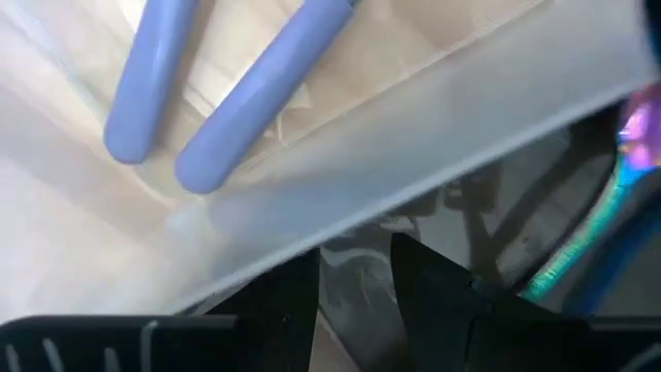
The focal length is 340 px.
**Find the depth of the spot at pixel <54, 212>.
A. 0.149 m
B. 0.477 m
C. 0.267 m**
A

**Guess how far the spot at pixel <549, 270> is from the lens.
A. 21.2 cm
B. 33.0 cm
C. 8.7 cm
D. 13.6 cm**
D

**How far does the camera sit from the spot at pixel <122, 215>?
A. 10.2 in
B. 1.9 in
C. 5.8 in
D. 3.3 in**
C

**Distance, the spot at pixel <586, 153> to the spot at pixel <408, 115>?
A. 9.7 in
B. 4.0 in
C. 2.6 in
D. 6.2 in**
C

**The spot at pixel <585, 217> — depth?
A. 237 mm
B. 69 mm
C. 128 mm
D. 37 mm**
C

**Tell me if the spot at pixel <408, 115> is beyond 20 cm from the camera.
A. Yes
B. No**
B

